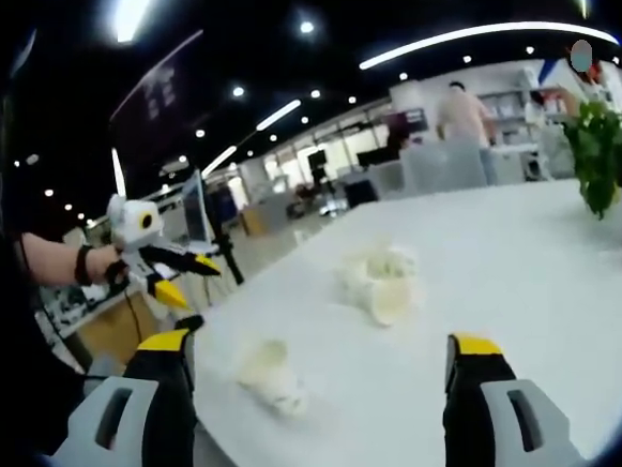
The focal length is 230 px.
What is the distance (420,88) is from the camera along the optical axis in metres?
3.789

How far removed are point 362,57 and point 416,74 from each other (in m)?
1.611

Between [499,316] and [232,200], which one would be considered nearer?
[499,316]

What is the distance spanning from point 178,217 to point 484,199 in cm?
593.0

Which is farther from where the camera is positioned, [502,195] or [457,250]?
[502,195]

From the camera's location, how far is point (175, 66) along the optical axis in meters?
0.490

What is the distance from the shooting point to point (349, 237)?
2.690ft

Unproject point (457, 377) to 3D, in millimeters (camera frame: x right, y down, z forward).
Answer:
(56, 56, 61)

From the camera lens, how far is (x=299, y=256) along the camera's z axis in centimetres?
80.5

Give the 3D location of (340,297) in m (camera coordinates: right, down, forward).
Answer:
(0.062, 0.133, 0.460)

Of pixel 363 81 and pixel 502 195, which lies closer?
pixel 502 195

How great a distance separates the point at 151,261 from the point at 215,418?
0.258 metres

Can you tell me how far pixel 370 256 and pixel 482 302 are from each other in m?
0.227

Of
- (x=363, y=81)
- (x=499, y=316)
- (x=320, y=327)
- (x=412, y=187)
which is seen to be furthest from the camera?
(x=363, y=81)

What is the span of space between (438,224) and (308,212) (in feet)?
15.513

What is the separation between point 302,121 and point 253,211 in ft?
8.192

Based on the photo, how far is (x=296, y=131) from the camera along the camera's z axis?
5141 millimetres

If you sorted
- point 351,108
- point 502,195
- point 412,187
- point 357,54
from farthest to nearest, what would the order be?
point 351,108 → point 357,54 → point 412,187 → point 502,195

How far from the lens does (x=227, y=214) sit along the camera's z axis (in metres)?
5.311

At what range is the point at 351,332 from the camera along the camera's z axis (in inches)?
13.54

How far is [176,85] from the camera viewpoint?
51.6cm

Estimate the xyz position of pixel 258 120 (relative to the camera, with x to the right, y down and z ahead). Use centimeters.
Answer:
(-121.5, -258.9, 466.2)

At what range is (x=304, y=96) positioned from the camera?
4.179 metres
